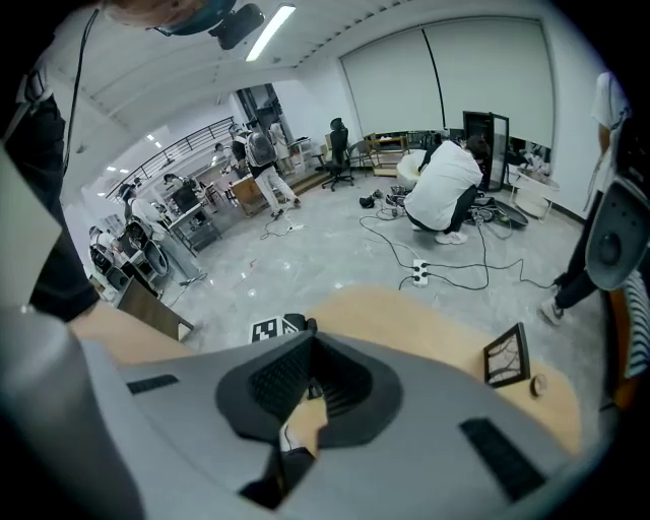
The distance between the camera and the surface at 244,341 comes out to ninety-nine centimetres.
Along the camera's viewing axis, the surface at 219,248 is two hundred thirty-five centimetres out.
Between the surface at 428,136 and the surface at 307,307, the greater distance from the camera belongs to the surface at 428,136.
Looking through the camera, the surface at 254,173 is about one hundred ninety-nine centimetres away.
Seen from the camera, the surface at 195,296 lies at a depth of one hundred fifty-nine centimetres.
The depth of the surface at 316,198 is two hundred fifty-four centimetres.
